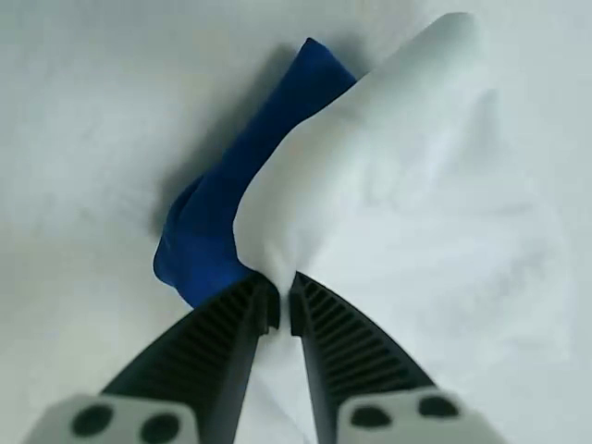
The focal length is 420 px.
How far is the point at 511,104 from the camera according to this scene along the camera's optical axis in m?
0.211

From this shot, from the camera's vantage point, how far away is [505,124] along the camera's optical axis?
21.3 centimetres

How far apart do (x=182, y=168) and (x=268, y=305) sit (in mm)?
94

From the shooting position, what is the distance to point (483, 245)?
0.701 ft

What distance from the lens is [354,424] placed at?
73 mm

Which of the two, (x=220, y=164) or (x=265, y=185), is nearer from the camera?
(x=265, y=185)

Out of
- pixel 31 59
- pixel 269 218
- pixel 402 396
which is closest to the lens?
pixel 402 396

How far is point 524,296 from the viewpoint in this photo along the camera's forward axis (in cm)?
23.0

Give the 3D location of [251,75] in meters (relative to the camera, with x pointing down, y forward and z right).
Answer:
(-0.066, 0.187, -0.025)

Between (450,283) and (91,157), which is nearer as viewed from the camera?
(91,157)

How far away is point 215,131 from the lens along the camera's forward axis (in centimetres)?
19.0

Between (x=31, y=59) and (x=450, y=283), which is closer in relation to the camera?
(x=31, y=59)

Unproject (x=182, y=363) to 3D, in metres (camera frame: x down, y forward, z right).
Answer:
(0.031, 0.091, -0.027)

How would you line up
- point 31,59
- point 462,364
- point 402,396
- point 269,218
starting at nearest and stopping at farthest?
point 402,396 < point 269,218 < point 31,59 < point 462,364

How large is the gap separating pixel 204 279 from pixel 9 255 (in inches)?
3.62

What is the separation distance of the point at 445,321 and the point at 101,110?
0.197m

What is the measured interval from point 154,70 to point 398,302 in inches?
6.21

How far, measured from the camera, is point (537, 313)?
235 mm

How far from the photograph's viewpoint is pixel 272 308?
0.130 m

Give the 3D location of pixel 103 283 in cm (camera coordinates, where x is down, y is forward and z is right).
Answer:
(2.9, 20.0, -9.7)

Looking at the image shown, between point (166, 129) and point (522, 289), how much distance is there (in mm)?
200

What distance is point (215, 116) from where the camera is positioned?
0.188m

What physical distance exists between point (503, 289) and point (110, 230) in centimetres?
20.2
